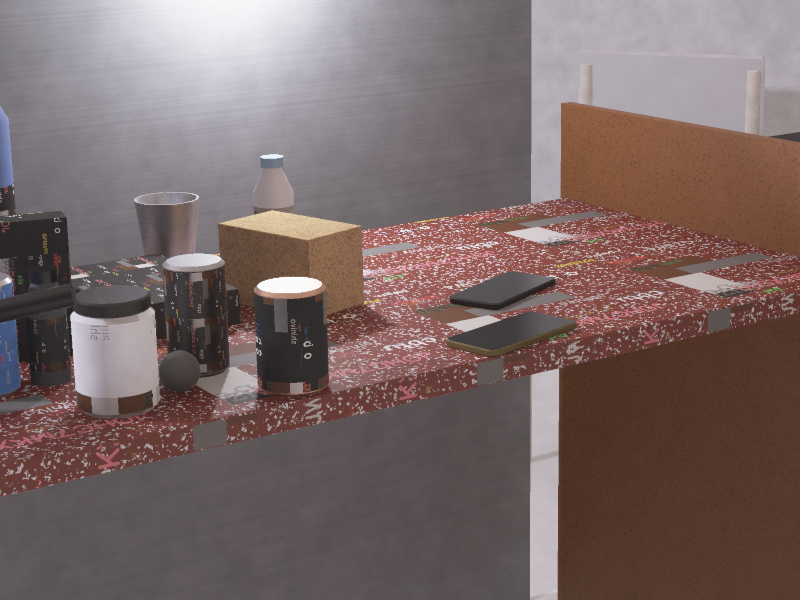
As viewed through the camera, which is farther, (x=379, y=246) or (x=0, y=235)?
(x=379, y=246)

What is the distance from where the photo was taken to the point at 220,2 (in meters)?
2.342

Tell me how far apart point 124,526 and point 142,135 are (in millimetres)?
580

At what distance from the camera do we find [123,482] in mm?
2418

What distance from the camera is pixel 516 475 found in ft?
9.318

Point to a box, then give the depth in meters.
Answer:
[294,255], 1.951 meters

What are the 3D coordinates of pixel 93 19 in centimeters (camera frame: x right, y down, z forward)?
(-41.8, -38.2, 224.2)

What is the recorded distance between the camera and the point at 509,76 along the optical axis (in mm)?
2652

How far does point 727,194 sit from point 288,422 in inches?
35.59

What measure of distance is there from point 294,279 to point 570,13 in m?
2.562

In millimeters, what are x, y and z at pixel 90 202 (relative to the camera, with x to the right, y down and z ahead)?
(-432, -136, 2296)

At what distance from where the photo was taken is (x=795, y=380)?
225.9 cm

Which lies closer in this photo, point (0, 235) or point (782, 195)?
point (0, 235)

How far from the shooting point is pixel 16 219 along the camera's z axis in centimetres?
178.8

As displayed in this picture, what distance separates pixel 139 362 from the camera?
5.308 feet

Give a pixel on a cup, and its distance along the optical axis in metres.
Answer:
(167, 222), 2.131 metres

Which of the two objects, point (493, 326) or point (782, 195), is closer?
point (493, 326)

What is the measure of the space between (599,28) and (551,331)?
7.730 ft

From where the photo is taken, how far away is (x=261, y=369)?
1.688 metres
